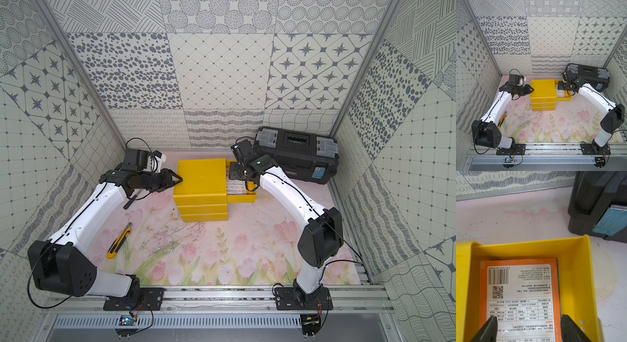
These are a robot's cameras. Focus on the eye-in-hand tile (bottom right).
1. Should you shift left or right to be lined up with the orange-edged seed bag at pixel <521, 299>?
left
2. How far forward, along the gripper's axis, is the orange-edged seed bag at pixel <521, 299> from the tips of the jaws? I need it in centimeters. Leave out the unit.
4.6
